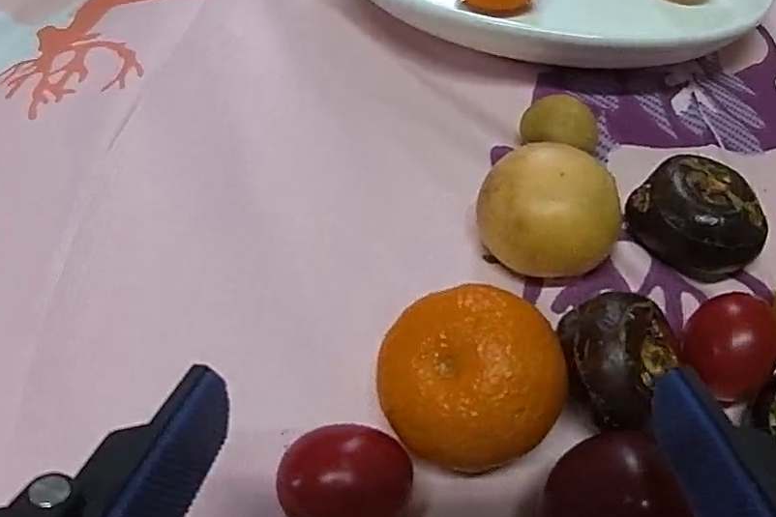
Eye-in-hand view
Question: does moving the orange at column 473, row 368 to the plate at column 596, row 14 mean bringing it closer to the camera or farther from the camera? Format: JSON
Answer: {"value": "farther"}

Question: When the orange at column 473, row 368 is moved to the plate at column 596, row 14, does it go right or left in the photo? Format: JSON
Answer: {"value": "right"}

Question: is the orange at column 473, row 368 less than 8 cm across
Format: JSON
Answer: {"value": true}

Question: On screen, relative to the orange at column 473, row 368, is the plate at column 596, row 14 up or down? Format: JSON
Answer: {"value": "up"}

